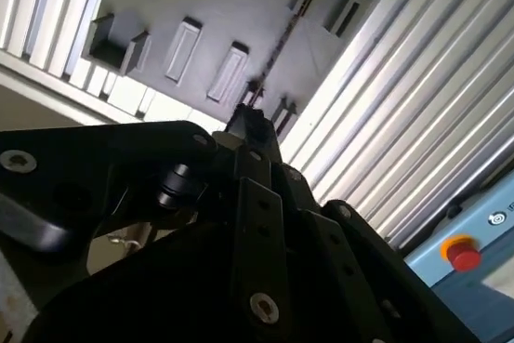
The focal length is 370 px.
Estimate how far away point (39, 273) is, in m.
0.064
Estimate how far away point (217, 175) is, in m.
0.107
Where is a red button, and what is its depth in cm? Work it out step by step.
Position in the image: (463, 255)
Endpoints: (457, 243), (470, 269)
Apparent span = sqrt((470 - 457)^2 + (269 - 243)^2) = 29 px
Real span: about 3.0 cm
Depth = focal length * real span / apparent span = 370 * 3.0 / 29 = 38.3 cm
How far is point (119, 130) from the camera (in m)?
0.095
